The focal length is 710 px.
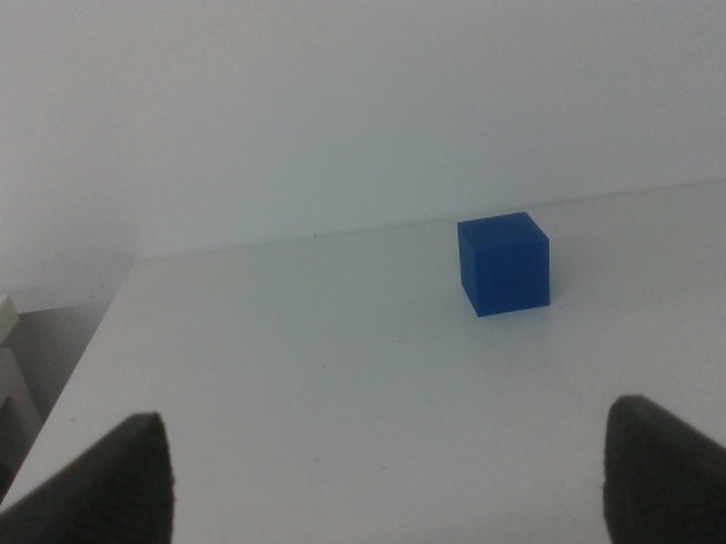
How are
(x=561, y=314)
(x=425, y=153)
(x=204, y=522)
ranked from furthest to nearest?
(x=425, y=153) > (x=561, y=314) > (x=204, y=522)

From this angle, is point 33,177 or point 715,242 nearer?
point 715,242

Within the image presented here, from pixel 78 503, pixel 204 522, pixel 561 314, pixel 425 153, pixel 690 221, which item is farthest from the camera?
pixel 425 153

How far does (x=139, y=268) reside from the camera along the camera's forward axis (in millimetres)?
665

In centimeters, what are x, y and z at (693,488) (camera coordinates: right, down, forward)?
(4.2, 2.7, 8.9)

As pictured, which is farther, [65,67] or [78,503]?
[65,67]

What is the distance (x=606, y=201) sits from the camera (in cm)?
63.9

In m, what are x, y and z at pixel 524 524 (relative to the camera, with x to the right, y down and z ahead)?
(0.074, 0.116, 0.326)

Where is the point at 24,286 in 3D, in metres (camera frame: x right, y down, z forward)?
(-0.317, 0.013, 0.679)

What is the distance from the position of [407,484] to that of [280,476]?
0.070 metres

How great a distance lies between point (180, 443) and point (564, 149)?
410 millimetres

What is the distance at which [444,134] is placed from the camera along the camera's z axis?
621 millimetres

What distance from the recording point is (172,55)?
588mm

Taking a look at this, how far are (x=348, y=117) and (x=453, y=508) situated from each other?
0.371 metres

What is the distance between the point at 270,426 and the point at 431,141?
31.0 centimetres

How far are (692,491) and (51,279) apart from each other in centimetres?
67.6

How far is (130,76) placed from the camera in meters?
0.595

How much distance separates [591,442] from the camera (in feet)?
1.204

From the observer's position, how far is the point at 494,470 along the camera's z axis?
1.180 feet

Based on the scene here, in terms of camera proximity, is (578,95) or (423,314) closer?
(423,314)

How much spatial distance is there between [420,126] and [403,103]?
0.026m

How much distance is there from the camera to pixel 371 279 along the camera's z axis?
1.867ft

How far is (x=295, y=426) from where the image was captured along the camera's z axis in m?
0.417
